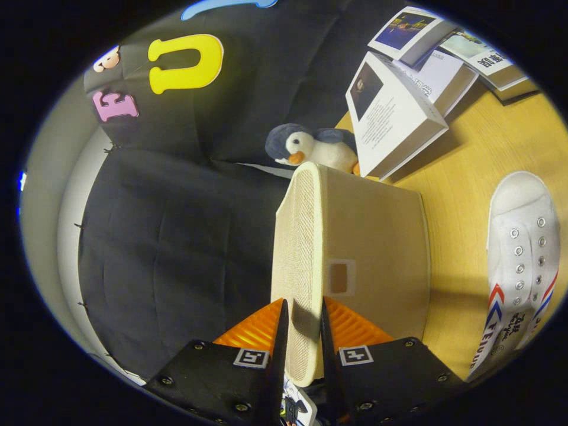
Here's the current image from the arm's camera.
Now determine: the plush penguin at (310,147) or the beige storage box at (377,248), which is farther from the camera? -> The plush penguin.
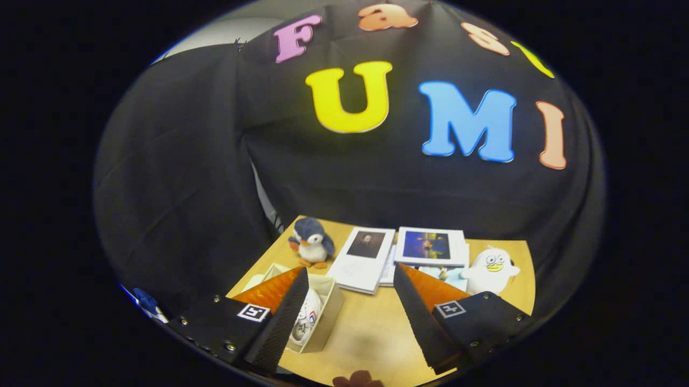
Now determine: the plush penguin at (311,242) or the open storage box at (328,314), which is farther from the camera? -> The plush penguin.
